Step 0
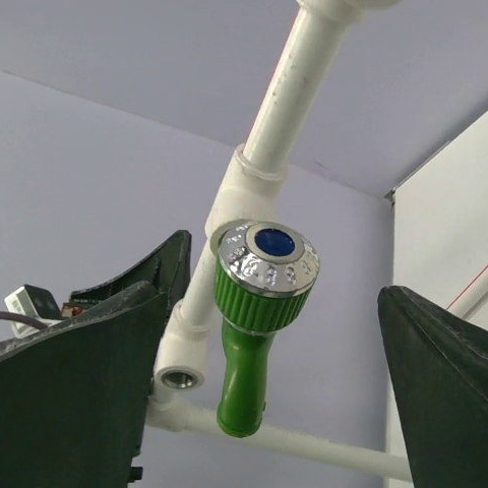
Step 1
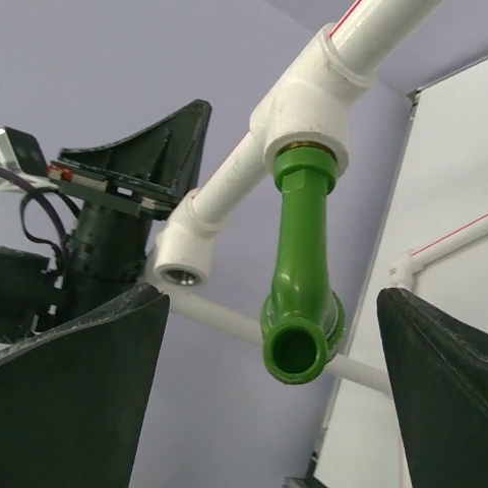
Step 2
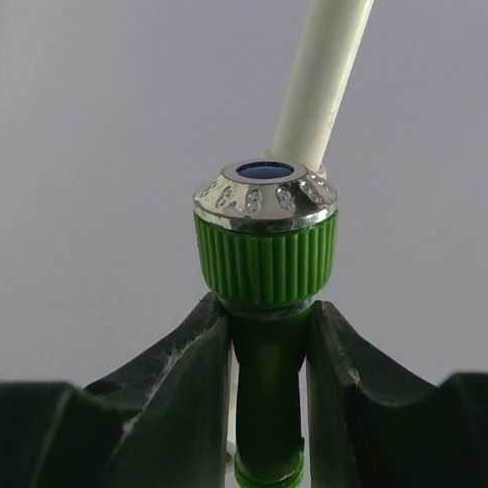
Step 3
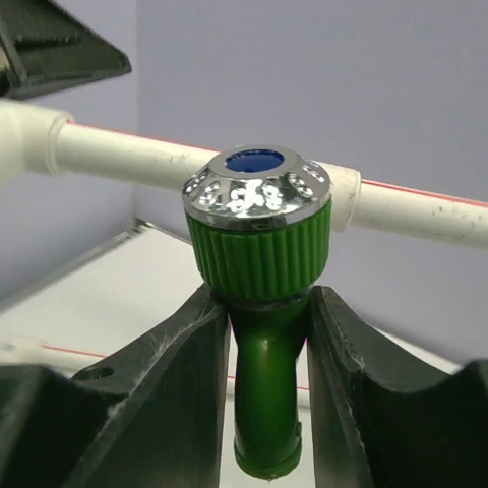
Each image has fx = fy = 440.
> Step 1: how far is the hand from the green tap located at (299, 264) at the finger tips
It measures 1.7 centimeters.
